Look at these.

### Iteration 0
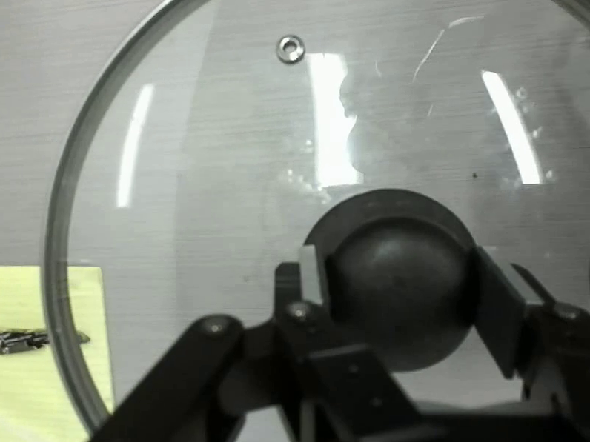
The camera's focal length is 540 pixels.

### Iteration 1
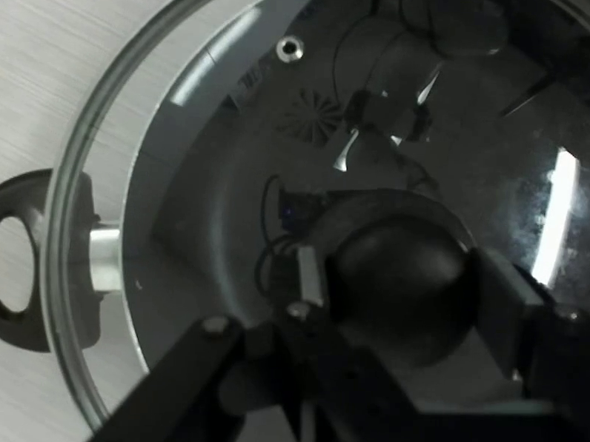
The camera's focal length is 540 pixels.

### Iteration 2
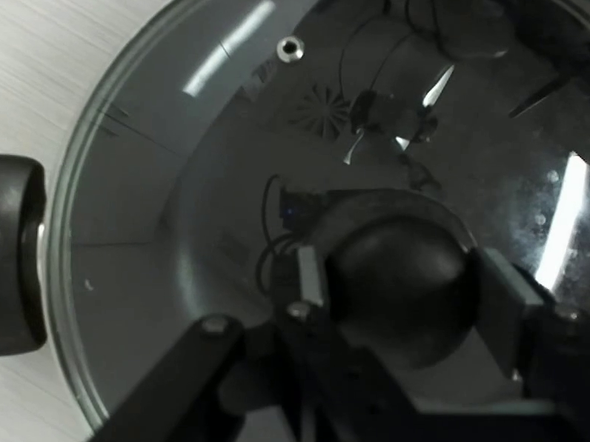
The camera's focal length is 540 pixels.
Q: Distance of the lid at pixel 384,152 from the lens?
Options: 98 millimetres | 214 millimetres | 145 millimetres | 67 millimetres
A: 214 millimetres
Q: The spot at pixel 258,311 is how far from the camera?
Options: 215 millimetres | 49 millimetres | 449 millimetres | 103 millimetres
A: 215 millimetres
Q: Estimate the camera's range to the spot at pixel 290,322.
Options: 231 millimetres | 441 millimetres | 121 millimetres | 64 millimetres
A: 121 millimetres
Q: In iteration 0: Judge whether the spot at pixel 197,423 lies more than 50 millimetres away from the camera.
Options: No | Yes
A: Yes
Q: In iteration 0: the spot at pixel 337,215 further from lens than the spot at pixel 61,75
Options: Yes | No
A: No
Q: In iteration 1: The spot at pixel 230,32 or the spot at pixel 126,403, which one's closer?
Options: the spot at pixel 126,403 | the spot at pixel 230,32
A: the spot at pixel 126,403
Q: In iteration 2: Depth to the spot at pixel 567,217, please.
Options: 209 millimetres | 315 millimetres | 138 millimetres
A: 209 millimetres
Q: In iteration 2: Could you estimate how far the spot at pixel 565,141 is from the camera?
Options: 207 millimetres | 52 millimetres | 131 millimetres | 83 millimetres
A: 207 millimetres
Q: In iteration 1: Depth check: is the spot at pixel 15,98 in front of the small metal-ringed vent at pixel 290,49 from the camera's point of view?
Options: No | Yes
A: No
